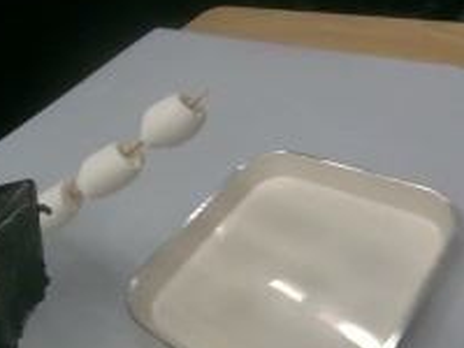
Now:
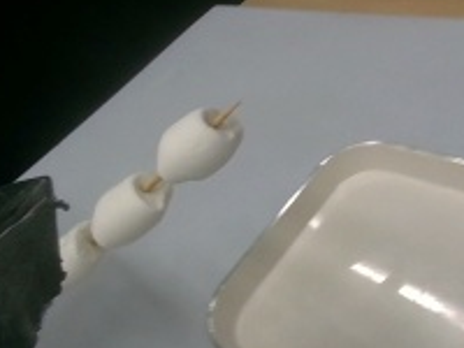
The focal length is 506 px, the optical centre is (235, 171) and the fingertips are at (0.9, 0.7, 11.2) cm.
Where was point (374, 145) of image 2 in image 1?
[285, 154]
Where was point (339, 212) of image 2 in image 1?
[250, 212]
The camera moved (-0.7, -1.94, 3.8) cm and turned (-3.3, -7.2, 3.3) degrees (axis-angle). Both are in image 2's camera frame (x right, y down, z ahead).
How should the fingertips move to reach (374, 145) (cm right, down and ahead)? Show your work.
In image 1: (285, 154)
Lens distortion: small
With the camera's turn undone = (285, 154) rotated by (3.3, 7.2, -3.3) degrees = (349, 119)
Parallax in y = 119 − 145 = -26 px
Pixels from centre = 119 − 171 = -52 px
Depth = (focal length × move down − pixels from centre × move ahead) ÷ parallax = (506 × (-1.94) − (-52) × 3.8) ÷ (-26) = (-981.64 − (-197.6)) ÷ (-26) = -784.04 ÷ (-26) = 30.2 cm
Right of the camera = (x − centre x) × depth ÷ focal length = (374 − 235) × 30.2 ÷ 506 = 8.3 cm
Down from the camera = (y − centre y) × depth ÷ focal length = (145 − 171) × 30.2 ÷ 506 = -1.6 cm
Offset = (right, down, depth) − fingertips = (8.3, -1.6, 30.2) − (0.9, 0.7, 11.2) = (7.4, -2.3, 19.0) cm
Is that point where the fingertips would close? no
